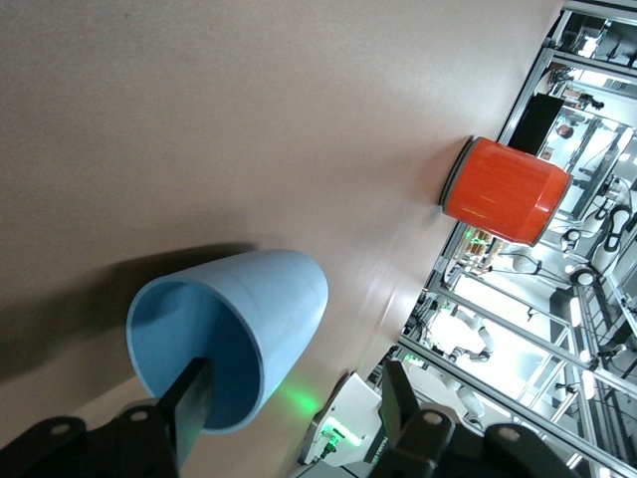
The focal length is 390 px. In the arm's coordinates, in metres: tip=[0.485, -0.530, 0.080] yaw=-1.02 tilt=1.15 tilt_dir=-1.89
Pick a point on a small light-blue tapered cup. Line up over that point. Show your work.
Small light-blue tapered cup: at (246, 311)
Spot straight below the gripper: (270, 370)
Offset right in the image ≈ 0.007 m (measured parallel to the ground, though from here the point appears left of the landing spot)
Offset up in the image ≈ 0.024 m
Image right, in the arm's axes = (cos(yaw), sin(yaw)) = (cos(-1.02), sin(-1.02)) = (0.523, -0.852)
Image up, in the arm's axes = (-sin(yaw), cos(yaw)) = (0.852, 0.523)
Move = offset right × image right + offset up × image up = 0.007 × (0.523, -0.852) + 0.024 × (0.852, 0.523) = (0.024, 0.007) m
Goal = tip + move = (0.485, -0.530) + (0.024, 0.007) = (0.509, -0.523) m
Length of the move = √(0.024² + 0.007²) = 0.025 m
Lined up before the move (within 0.02 m)? 0.025 ≥ 0.02, so no
